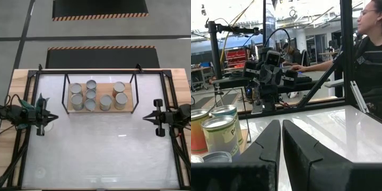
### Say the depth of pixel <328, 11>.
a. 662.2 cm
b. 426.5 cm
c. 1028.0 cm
b

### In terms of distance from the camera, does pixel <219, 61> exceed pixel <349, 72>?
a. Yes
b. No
a

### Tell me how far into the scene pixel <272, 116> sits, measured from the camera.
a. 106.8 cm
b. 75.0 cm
b

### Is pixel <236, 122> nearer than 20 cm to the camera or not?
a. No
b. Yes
a

